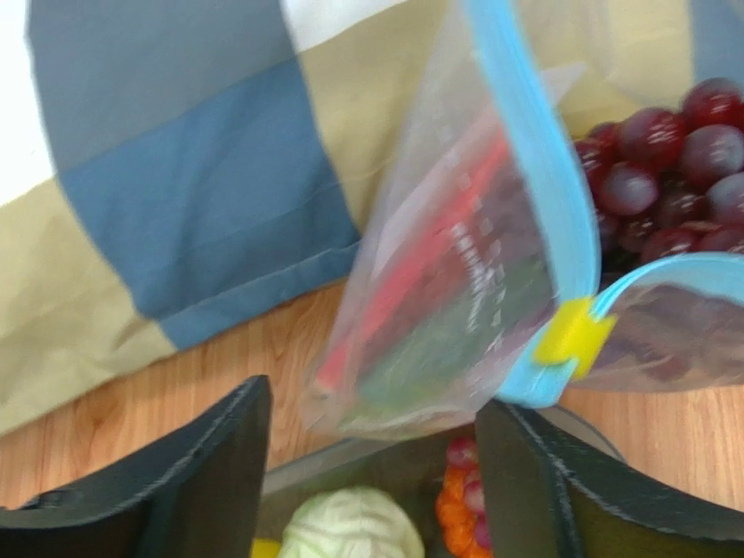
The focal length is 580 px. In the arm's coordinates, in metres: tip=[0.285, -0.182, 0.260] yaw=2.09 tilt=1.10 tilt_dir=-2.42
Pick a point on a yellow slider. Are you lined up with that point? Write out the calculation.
Yellow slider: pixel (574, 334)
Where the gripper would land if lowered vertically: (520, 422)
Offset right in the image ≈ 0.051 m
Offset up in the image ≈ 0.009 m
Image right, in the arm's axes = (cos(yaw), sin(yaw)) = (cos(2.09), sin(2.09)) = (-0.496, 0.868)
Image up, in the arm's axes = (-sin(yaw), cos(yaw)) = (-0.868, -0.496)
Move = offset right × image right + offset up × image up = 0.051 × (-0.496, 0.868) + 0.009 × (-0.868, -0.496) = (-0.033, 0.040) m
New position = tip + move = (0.285, -0.182) + (-0.033, 0.040) = (0.252, -0.142) m
Distance to move = √((-0.033)² + 0.040²) = 0.052 m
Lined up (within 0.02 m)? 0.052 ≥ 0.02, so no
